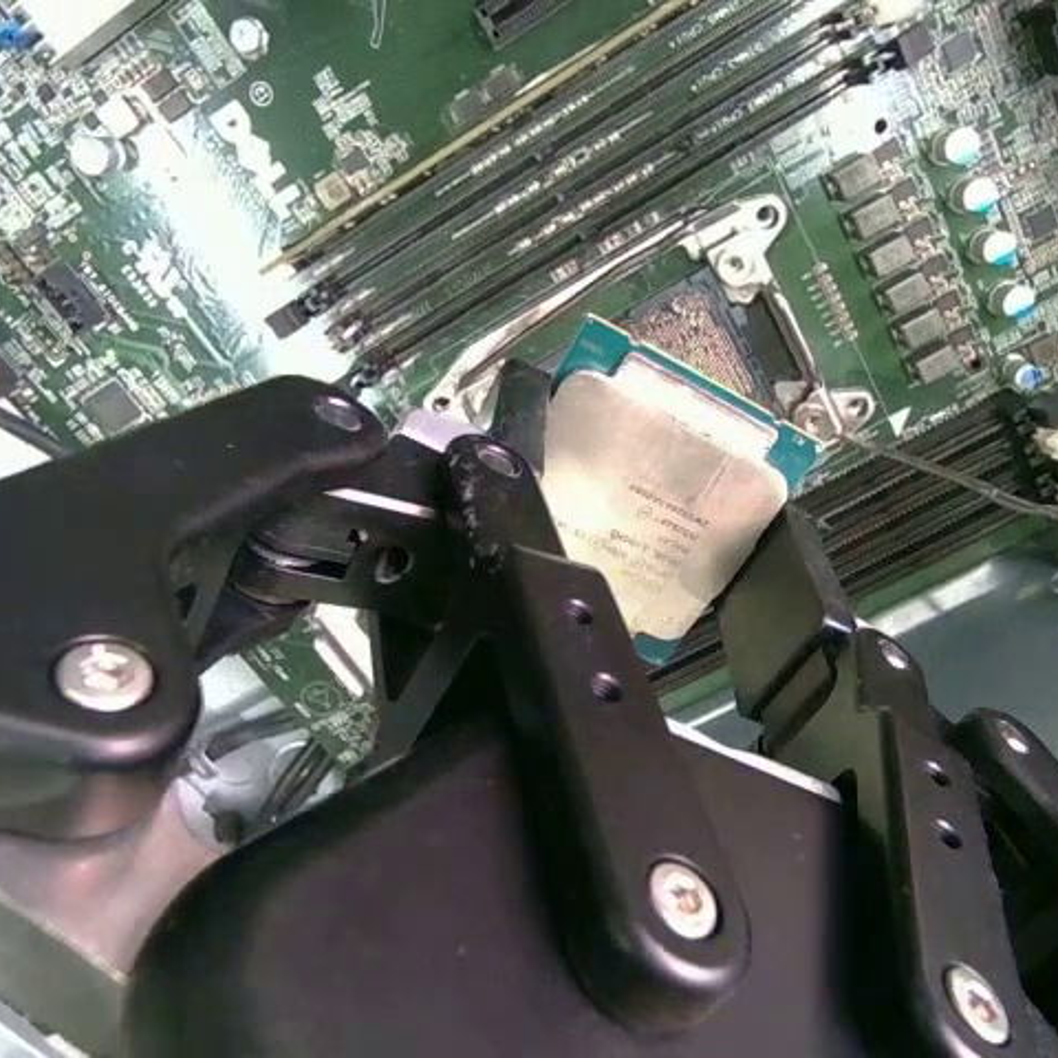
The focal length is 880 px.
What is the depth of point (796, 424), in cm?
23.0
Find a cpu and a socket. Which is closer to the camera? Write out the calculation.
Cpu: at (671, 519), depth ≈ 14.6 cm
Socket: at (715, 331), depth ≈ 22.2 cm
Comparison: 14.6 < 22.2
Answer: cpu
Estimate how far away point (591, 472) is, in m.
0.14
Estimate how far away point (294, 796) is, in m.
0.30
